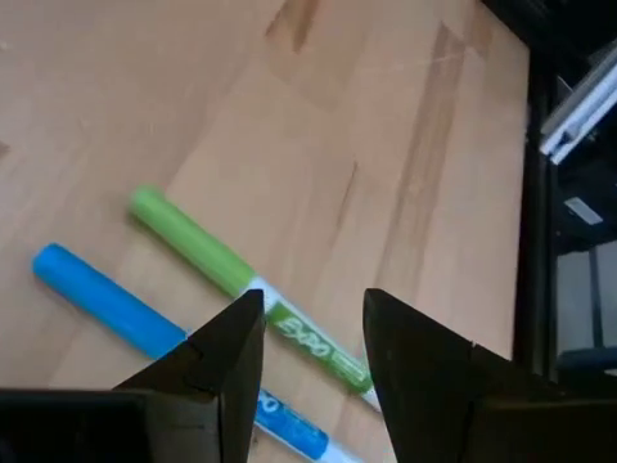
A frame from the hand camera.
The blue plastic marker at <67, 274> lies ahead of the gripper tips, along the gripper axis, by 0.7 cm.
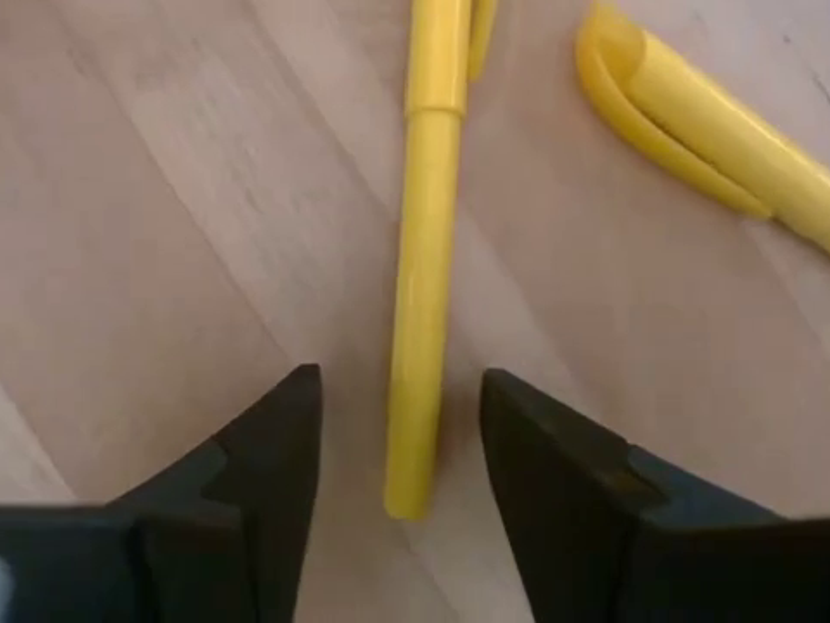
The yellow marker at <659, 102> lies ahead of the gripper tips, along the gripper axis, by 3.2 cm.
